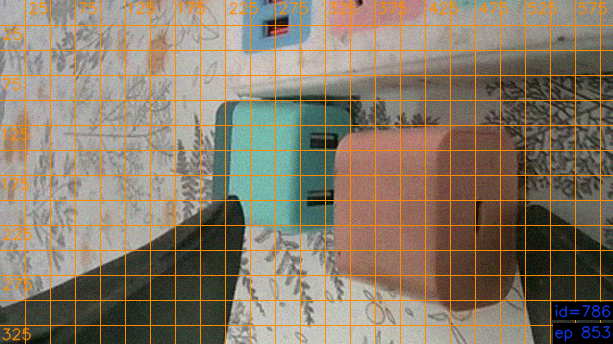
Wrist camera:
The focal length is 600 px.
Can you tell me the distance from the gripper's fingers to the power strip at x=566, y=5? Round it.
Approx. 7 cm
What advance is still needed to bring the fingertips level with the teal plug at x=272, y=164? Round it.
Approx. 3 cm
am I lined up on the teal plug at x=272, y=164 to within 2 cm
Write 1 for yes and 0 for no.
0
